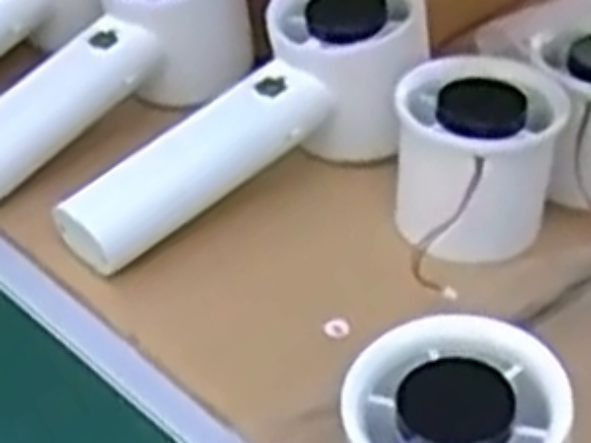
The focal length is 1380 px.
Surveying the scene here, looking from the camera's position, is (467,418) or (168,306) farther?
(168,306)

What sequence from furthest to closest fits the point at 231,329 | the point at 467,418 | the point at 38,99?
the point at 38,99 → the point at 231,329 → the point at 467,418

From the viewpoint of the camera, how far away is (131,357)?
45.0 centimetres

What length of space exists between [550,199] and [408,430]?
0.160m

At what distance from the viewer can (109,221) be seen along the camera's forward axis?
18.85 inches

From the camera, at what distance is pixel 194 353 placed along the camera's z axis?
17.85 inches

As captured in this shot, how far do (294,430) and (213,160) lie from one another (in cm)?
11.2

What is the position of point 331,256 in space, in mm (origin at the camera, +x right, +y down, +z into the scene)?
(12, 12, 482)

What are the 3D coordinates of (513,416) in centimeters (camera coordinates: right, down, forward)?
(5.5, 5.0, 35.9)

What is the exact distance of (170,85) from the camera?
21.24 inches

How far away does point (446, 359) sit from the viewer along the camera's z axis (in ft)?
1.223

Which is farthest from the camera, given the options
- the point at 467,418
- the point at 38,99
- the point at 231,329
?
the point at 38,99

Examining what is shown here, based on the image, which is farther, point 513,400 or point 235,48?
point 235,48

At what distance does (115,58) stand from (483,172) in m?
0.155

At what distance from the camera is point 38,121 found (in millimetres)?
520

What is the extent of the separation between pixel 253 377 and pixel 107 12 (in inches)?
6.83

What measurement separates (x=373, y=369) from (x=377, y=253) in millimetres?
113

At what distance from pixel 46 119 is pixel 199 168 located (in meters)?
0.070

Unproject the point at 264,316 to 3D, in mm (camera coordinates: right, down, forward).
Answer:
(-10, 32, 463)

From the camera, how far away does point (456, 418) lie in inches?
14.25

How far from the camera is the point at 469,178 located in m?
0.465

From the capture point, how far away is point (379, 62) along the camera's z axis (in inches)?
19.86

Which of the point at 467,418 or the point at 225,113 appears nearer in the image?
the point at 467,418
